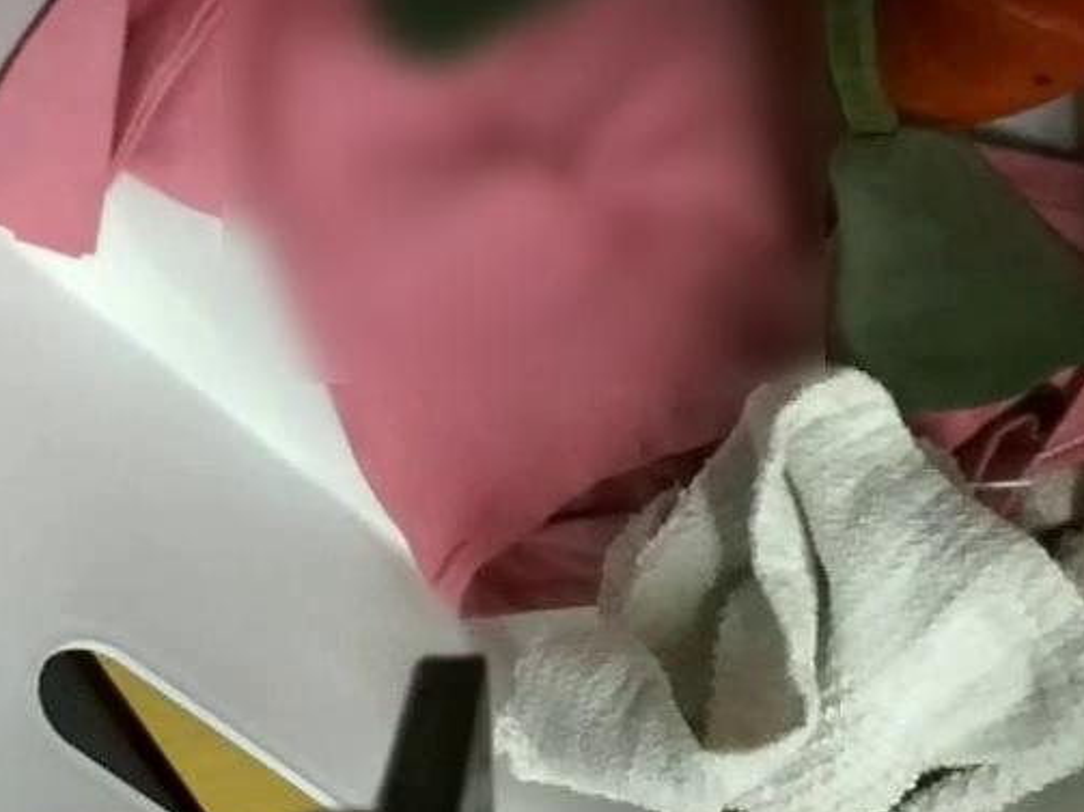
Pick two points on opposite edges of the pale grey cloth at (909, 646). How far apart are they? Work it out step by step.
True size ≈ 10.1 cm
Edge pixels: (716, 454), (1049, 786)
Size in pixels = √((1049 − 716)² + (786 − 454)²) = 470 px
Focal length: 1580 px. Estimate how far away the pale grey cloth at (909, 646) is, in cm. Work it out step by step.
Depth = focal length × true size ÷ size in pixels = 1580 × 10.1 ÷ 470 = 34.0 cm
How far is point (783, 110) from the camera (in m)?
0.35
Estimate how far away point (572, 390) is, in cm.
39.1
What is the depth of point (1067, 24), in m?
0.28
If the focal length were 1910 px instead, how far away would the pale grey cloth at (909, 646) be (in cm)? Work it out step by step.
Depth = focal length × true size ÷ size in pixels = 1910 × 10.1 ÷ 470 = 41.0 cm
